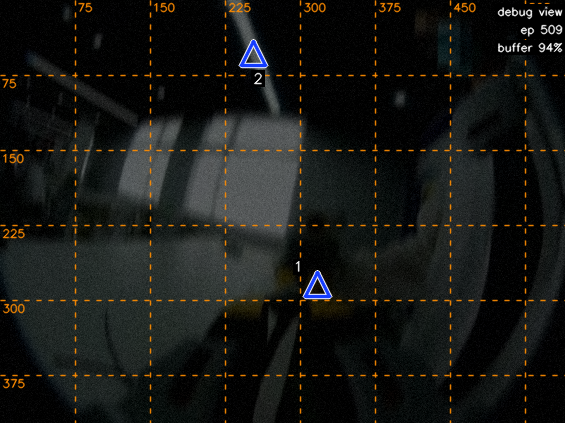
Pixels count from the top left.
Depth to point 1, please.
Approx. 0.17m.
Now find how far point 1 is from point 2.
Approx. 1.90m.
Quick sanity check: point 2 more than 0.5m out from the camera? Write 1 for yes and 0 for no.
1
